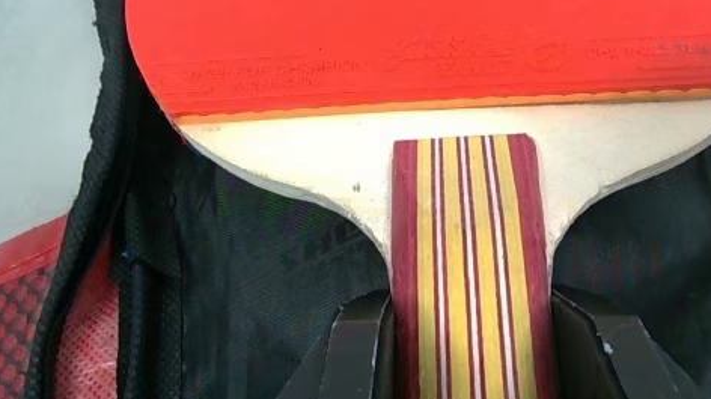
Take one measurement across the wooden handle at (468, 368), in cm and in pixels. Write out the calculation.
Real size ≈ 2.2 cm
Edges: (399, 371), (553, 365)
Size in the image = sqrt((553 - 399)^2 + (371 - 365)^2) = 154 px
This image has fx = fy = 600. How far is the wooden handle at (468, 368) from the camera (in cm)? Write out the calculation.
Depth = focal length * real size / size in the image = 600 * 2.2 / 154 = 8.6 cm
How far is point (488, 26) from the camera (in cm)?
11.2
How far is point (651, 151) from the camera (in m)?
0.103
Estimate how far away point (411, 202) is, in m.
0.098
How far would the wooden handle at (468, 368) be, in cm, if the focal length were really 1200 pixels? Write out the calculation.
Depth = focal length * real size / size in the image = 1200 * 2.2 / 154 = 17.1 cm
